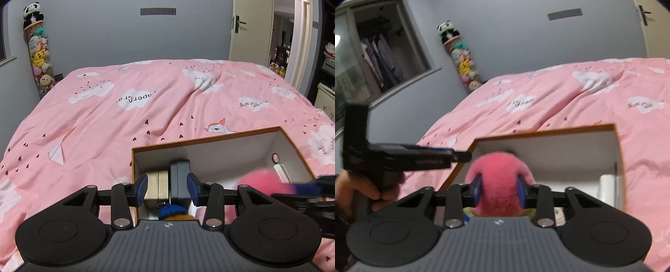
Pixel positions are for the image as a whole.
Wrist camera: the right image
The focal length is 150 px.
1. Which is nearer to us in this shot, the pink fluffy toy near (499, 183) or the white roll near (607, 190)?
pink fluffy toy
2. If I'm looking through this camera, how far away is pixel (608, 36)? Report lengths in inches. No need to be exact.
47
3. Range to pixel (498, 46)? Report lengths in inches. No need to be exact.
73
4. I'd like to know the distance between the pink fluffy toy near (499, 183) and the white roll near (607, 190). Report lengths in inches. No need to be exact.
7
